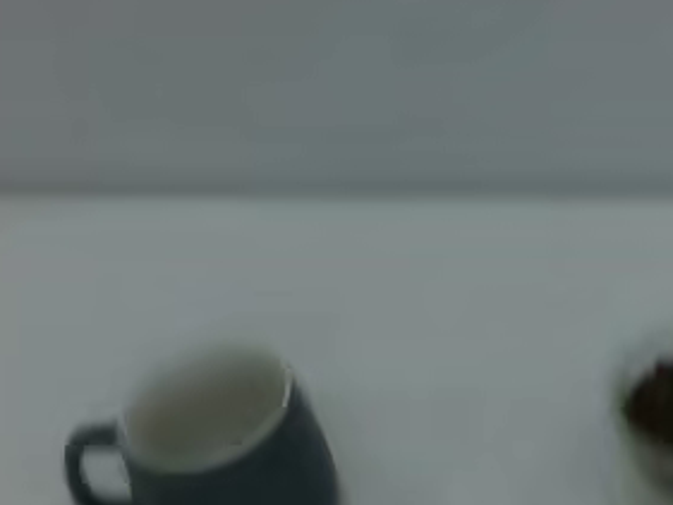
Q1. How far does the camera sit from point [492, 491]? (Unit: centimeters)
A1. 66.4 cm

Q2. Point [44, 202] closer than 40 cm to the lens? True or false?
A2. false

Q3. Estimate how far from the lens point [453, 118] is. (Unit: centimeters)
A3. 80.7 cm

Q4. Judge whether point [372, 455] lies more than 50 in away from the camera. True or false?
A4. false

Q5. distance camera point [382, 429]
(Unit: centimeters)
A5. 70.9 cm

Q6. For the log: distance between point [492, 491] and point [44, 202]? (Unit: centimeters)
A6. 38.2 cm

